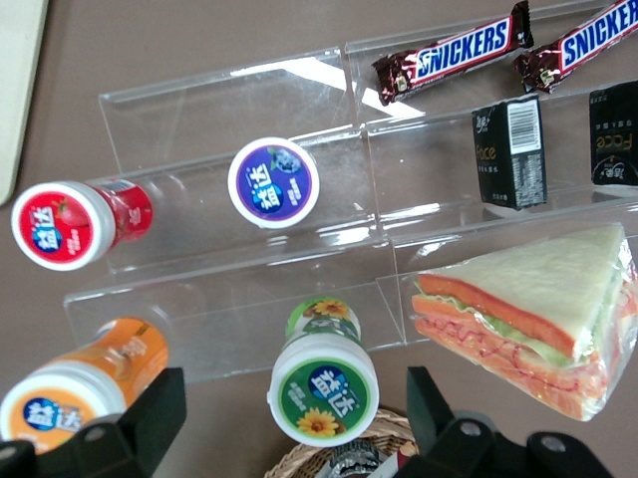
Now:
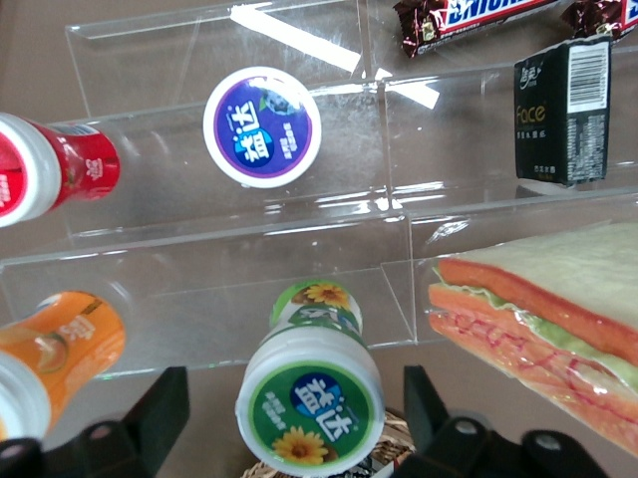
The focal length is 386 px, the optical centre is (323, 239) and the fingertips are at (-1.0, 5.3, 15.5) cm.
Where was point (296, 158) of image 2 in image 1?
[301, 204]
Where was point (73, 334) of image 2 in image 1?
[132, 351]
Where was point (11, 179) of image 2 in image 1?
[81, 233]
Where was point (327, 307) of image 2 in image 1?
[331, 318]
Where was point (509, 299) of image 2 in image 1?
[470, 303]
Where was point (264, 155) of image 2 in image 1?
[276, 204]
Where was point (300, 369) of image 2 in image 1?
[314, 364]
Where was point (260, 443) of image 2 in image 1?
[288, 423]
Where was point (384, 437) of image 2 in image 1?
[387, 431]
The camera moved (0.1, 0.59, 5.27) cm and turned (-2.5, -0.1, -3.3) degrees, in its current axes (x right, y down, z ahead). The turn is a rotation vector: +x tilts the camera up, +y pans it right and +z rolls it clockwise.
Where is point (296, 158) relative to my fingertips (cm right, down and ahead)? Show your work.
Same point in image 1: (301, 204)
Lens distortion: small
With the camera's turn undone = (301, 204) rotated by (2.5, 0.1, 3.3) degrees = (304, 186)
Disparity in y = 186 − 158 = 28 px
Pixels from centre = 186 − 239 = -53 px
Depth = (focal length × move down − pixels from centre × move ahead) / disparity = (386 × 0.59 − (-53) × 5.27) / 28 = (227.74 − (-279.31)) / 28 = 507.05 / 28 = 18.1 cm
Right of the camera = (x − centre x) × depth / focal length = (296 − 323) × 18.1 / 386 = -1.3 cm
Down from the camera = (y − centre y) × depth / focal length = (158 − 239) × 18.1 / 386 = -3.8 cm
From the fingertips = (right, down, depth) − fingertips = (-1.3, -3.8, 18.1) − (-1.0, 5.3, 15.5) = (-0.3, -9.1, 2.6) cm
Between the fingers? no
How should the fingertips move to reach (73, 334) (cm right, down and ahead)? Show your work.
Same point in image 1: (132, 351)
Lens distortion: small
With the camera's turn undone = (132, 351) rotated by (2.5, 0.1, 3.3) degrees = (129, 322)
Disparity in x = 129 − 73 = 56 px
Pixels from centre = 129 − 323 = -194 px
Depth = (focal length × move right − pixels from centre × move ahead) / disparity = (386 × 0.1 − (-194) × 5.27) / 56 = (38.6 − (-1022.38)) / 56 = 1060.98 / 56 = 18.9 cm
Right of the camera ≈ -12.4 cm
Down from the camera ≈ 4.7 cm
From the fingertips = (right, down, depth) − fingertips = (-12.4, 4.7, 18.9) − (-1.0, 5.3, 15.5) = (-11.4, -0.6, 3.4) cm
Between the fingers? no
